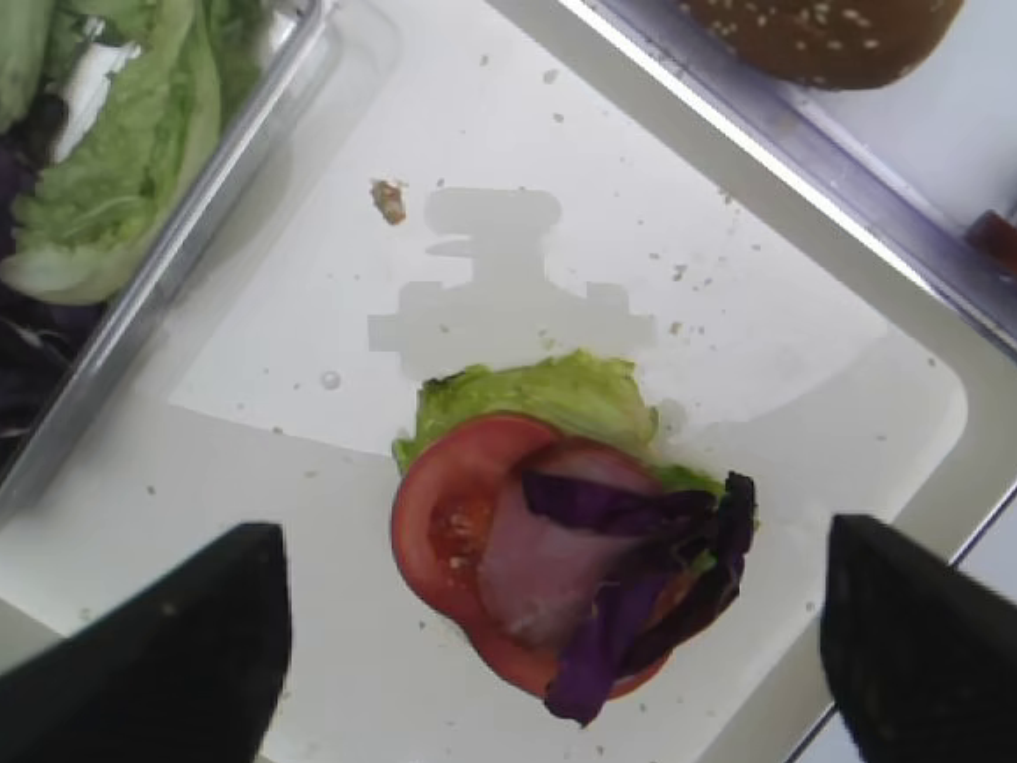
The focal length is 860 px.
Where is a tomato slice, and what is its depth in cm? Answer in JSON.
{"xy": [450, 491], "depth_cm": 23.9}
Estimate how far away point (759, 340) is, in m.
0.264
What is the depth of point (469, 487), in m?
0.238
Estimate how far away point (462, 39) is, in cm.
24.4
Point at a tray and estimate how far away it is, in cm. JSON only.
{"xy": [801, 368], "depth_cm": 26.7}
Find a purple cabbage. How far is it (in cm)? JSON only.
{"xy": [613, 646], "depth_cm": 22.8}
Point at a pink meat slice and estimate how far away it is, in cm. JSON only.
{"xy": [543, 570], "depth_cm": 23.3}
